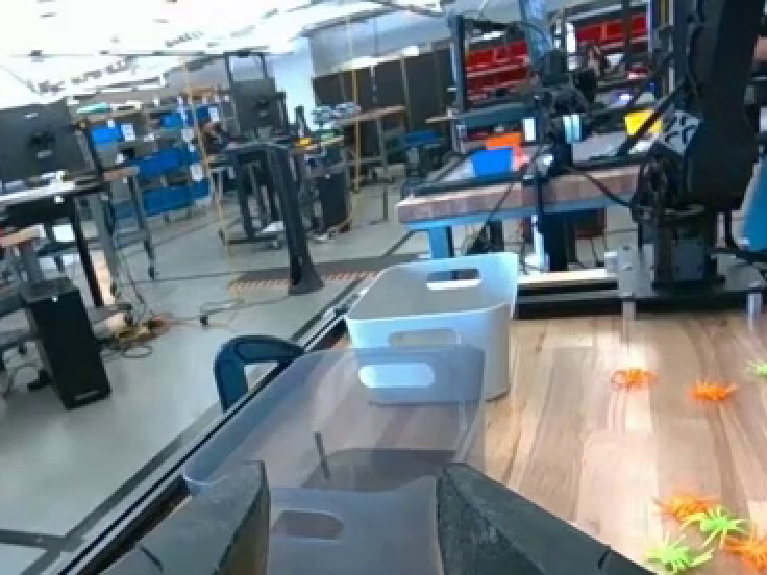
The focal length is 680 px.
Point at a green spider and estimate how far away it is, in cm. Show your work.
Pixel: (672, 555)
Edges: (647, 557), (711, 557)
Span in pixels = 711 - 647 = 64 px
Real span ≈ 3.1 cm
Depth = focal length * real span / span in pixels = 680 * 3.1 / 64 = 32.9 cm
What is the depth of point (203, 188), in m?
5.44
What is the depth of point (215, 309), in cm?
458.6
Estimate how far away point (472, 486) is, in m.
0.09
